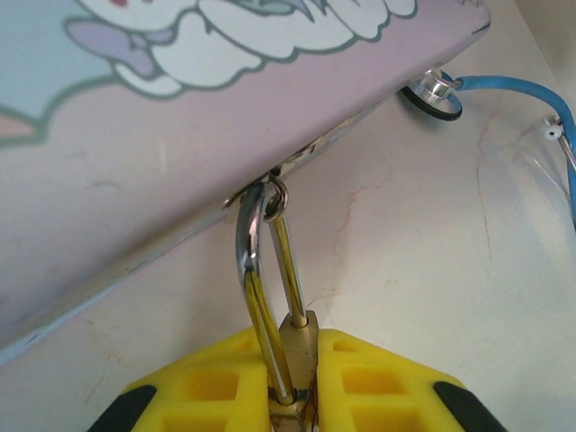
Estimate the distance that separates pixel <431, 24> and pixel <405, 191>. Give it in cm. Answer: It comes to 10.8 cm.
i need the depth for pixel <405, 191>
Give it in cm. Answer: I'd say 17.7 cm.
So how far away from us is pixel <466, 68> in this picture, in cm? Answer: Maybe 28.3 cm.
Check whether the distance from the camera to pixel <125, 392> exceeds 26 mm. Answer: Yes.
